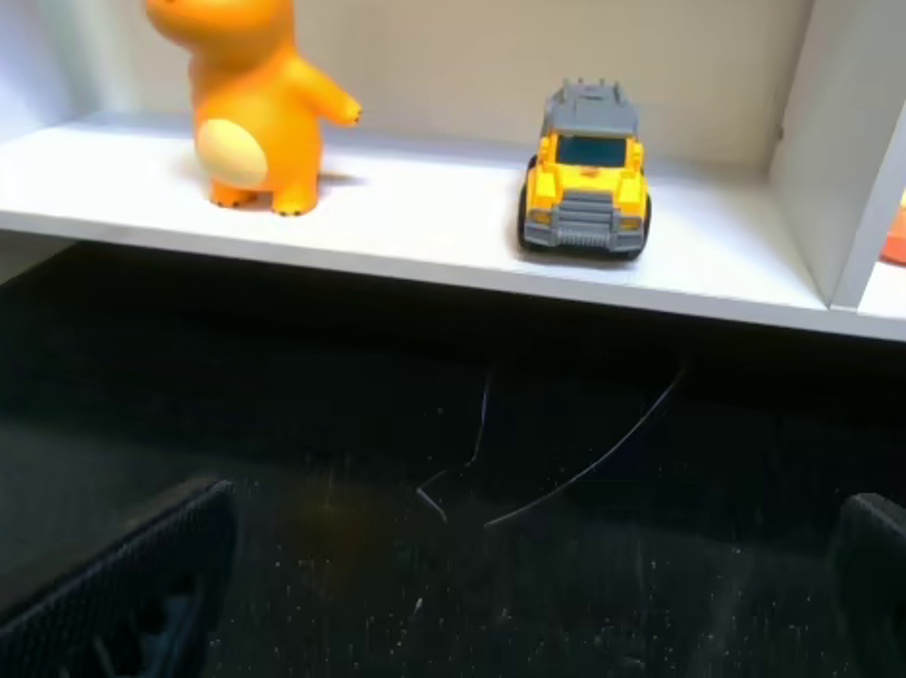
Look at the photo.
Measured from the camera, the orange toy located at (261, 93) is 309 millimetres away.
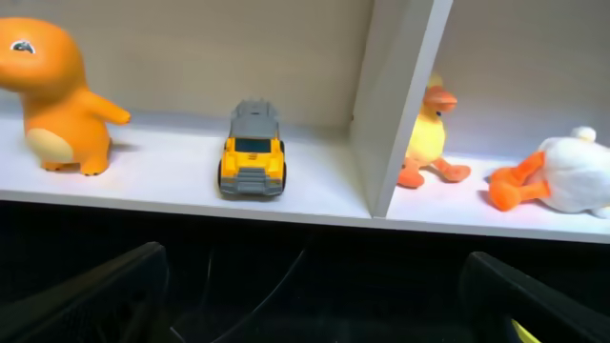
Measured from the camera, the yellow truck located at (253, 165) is 271 millimetres away.
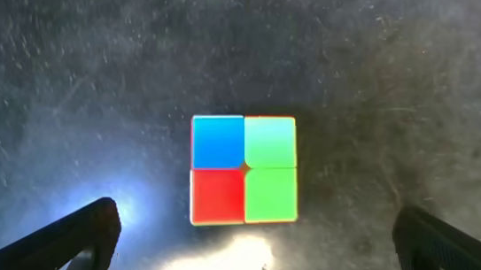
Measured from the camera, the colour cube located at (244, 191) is 133 millimetres away.
